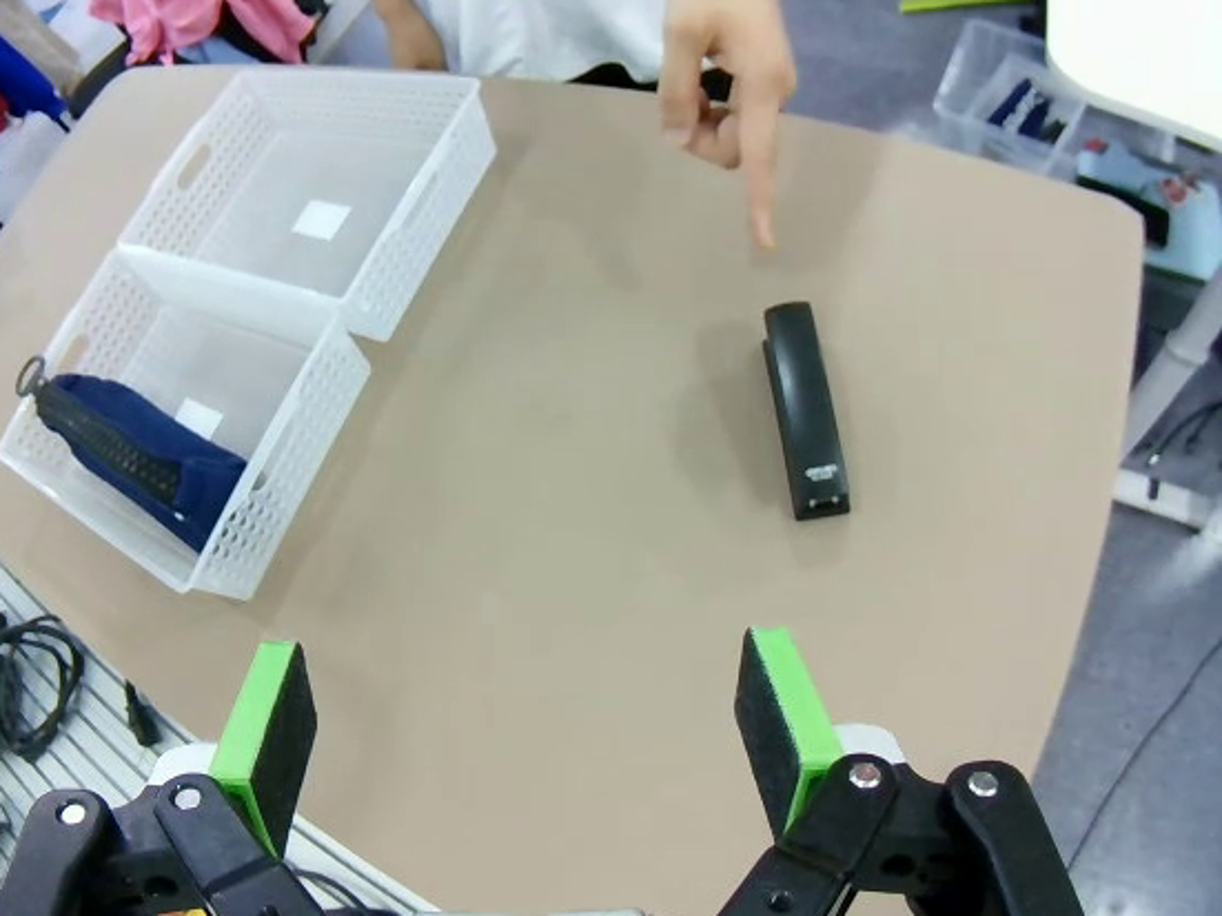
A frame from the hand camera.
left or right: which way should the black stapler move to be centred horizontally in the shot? Left.
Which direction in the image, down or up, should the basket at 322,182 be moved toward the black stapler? Down.
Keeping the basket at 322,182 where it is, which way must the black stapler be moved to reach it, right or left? Left.
